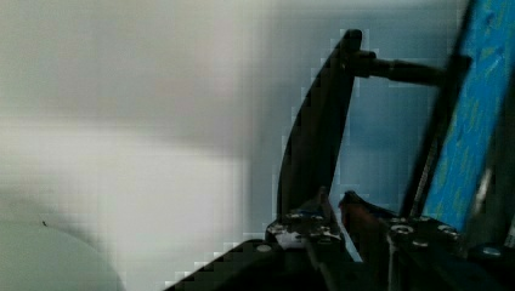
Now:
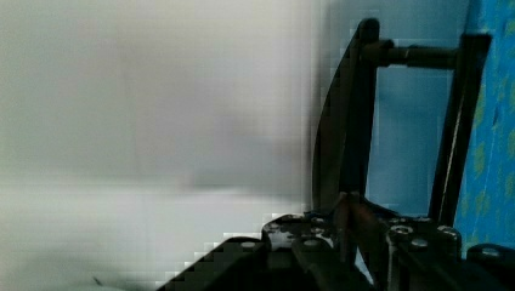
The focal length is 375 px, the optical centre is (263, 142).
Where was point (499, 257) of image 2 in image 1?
on the gripper
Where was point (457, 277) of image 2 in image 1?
on the gripper
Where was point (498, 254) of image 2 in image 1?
on the gripper
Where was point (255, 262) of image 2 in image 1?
on the gripper
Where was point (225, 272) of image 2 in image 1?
on the gripper
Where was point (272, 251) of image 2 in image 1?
on the gripper
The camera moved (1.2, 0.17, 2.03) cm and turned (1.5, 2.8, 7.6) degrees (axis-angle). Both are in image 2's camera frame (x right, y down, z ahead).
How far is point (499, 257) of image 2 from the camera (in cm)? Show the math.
Match in image 1: it moves with the camera, so can't triangulate
Depth ≈ 10.2 cm
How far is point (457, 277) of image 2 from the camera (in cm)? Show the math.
Match in image 1: it moves with the camera, so can't triangulate
Depth ≈ 8.2 cm
